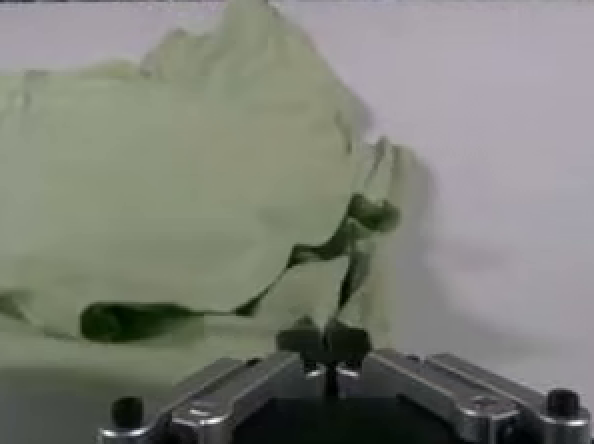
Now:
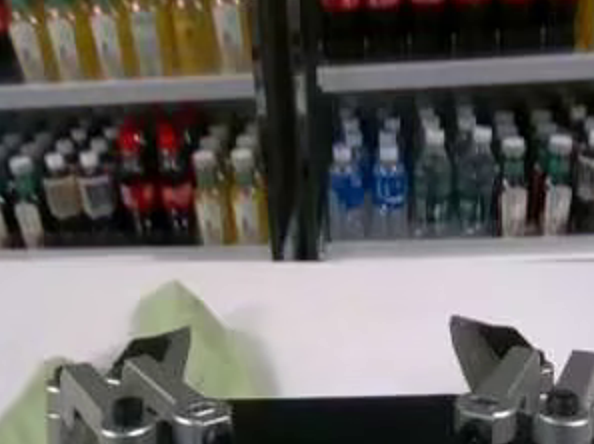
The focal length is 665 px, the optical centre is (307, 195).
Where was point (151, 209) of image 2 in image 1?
hidden
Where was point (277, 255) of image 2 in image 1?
hidden
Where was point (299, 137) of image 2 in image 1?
out of view
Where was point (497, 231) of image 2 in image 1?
hidden
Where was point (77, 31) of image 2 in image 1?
out of view
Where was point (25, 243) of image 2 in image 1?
hidden
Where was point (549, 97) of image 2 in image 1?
out of view
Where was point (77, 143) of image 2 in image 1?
out of view
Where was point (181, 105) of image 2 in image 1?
out of view
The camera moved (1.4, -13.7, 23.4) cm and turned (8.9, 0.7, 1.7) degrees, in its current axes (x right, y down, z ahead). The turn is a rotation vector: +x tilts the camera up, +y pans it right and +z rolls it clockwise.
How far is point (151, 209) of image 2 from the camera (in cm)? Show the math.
Same point in image 1: hidden, so can't triangulate
Estimated depth: about 126.9 cm
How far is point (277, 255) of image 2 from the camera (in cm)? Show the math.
Same point in image 1: hidden, so can't triangulate
Estimated depth: about 117.1 cm
